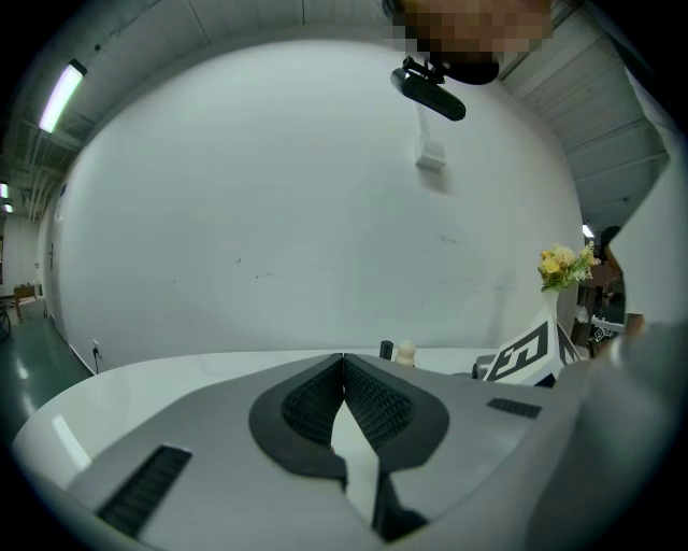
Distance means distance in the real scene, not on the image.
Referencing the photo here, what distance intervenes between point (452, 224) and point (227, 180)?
66.9 cm

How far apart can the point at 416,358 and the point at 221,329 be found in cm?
53.9

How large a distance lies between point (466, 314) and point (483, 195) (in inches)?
16.63

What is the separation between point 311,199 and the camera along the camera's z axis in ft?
1.27

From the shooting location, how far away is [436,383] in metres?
0.06

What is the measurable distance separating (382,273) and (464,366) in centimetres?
34.1

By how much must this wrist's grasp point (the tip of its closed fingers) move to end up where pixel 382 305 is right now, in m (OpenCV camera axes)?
(0.091, 0.025, 0.309)

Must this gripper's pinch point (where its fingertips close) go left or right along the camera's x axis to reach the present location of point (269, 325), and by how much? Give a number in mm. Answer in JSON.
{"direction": "left", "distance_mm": 206}

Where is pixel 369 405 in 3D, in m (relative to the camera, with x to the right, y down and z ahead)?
(0.014, 0.072, 0.075)

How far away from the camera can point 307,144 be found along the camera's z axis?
0.38 meters

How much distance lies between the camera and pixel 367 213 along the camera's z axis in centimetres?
40.2

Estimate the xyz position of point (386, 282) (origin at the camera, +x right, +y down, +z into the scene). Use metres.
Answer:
(0.109, 0.018, 0.416)

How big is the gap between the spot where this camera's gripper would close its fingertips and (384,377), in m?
0.04

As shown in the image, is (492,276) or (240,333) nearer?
(240,333)

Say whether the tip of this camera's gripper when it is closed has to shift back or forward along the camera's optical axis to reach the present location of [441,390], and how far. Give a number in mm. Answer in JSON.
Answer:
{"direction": "back", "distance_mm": 53}

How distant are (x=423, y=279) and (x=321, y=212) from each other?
325 millimetres

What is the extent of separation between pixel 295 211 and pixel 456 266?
48.4 cm

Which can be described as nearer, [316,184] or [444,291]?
[316,184]

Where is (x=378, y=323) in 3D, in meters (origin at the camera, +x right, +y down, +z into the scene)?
(0.092, 0.129, 0.421)

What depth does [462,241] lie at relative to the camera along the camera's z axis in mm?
433

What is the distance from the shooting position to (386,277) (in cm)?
41.5

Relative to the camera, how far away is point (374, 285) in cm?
41.4

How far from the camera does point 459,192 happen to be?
425 millimetres

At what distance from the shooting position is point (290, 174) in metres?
0.38
